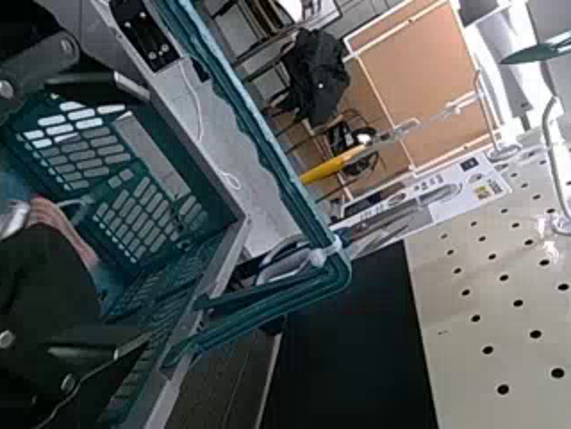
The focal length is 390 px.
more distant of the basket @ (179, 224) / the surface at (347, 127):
The surface at (347, 127).
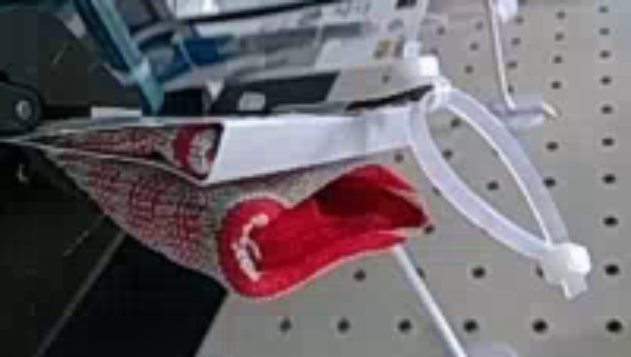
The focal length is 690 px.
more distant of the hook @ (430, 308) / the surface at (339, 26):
The surface at (339, 26).
